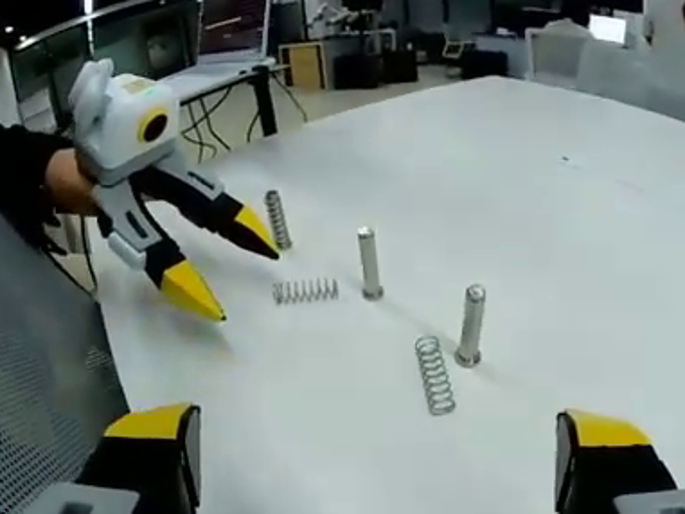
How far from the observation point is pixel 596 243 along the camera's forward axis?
0.309m

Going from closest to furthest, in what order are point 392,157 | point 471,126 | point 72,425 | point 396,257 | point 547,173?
point 72,425
point 396,257
point 547,173
point 392,157
point 471,126

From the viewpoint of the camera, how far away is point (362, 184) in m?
0.474

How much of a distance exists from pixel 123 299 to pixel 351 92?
4.775 m

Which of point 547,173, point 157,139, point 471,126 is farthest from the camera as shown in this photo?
point 471,126

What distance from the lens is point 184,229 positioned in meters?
0.440

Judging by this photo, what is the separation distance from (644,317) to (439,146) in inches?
16.09

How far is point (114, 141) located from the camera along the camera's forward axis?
0.213 m

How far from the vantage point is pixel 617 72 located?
878mm

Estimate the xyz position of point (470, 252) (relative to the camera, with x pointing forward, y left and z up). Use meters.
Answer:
(0.327, -0.114, 0.004)

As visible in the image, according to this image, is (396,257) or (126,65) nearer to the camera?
(396,257)

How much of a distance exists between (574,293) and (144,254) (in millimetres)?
317

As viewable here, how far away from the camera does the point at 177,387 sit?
24.2cm

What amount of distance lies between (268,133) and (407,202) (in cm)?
54.9

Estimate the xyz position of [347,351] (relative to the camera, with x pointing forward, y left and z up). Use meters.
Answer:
(0.254, -0.003, -0.064)

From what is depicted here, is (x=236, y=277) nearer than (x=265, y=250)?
No

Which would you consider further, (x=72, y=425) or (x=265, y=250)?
(x=265, y=250)

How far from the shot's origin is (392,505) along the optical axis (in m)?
0.161

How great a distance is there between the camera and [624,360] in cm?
20.0

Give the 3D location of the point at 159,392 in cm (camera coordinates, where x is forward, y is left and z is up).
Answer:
(23.9, 13.3, -9.7)

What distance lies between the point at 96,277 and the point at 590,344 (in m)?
0.487

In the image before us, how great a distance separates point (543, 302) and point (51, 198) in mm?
415

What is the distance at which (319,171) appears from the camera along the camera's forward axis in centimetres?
52.6
